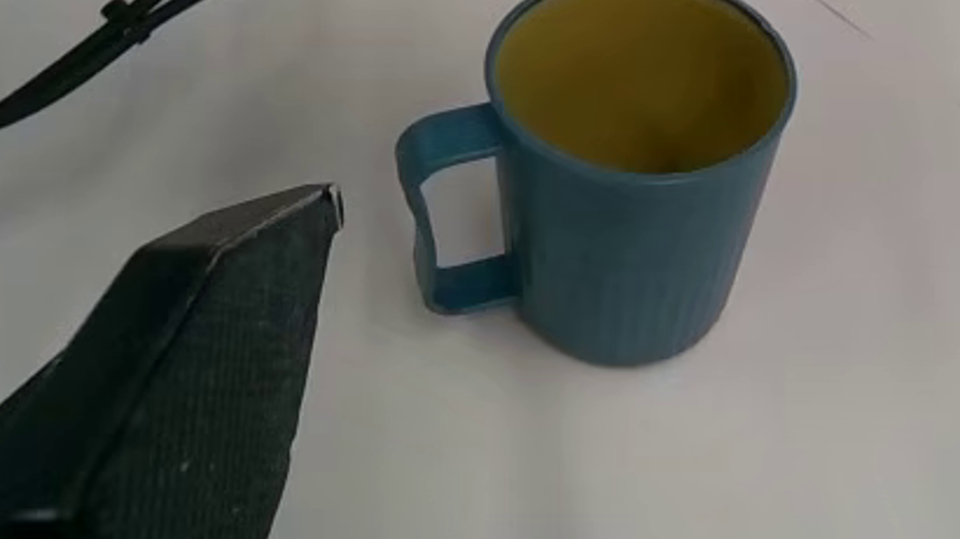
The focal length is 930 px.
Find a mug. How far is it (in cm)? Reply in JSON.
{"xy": [643, 89], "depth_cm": 28.6}
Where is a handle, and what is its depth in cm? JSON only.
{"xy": [456, 136], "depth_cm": 23.5}
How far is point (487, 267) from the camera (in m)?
0.291
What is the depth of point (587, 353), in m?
0.281
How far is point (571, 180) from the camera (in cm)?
22.6
